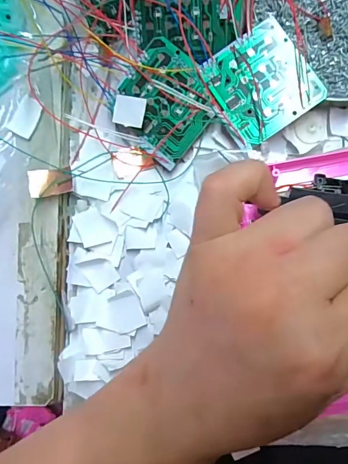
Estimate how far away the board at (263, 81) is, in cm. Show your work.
Edges: (223, 114), (303, 56)
Real size ≈ 7.2 cm
Size in the image = √((303 - 223)² + (114 - 56)²) = 99 px
Focal length ≈ 380 px
Depth = focal length × real size / size in the image = 380 × 7.2 / 99 = 27.6 cm
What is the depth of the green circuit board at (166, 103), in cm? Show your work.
Edges: (196, 65), (139, 134)
Real size ≈ 6.6 cm
Size in the image = √((196 - 139)² + (134 - 65)²) = 89 px
Depth = focal length × real size / size in the image = 380 × 6.6 / 89 = 28.2 cm
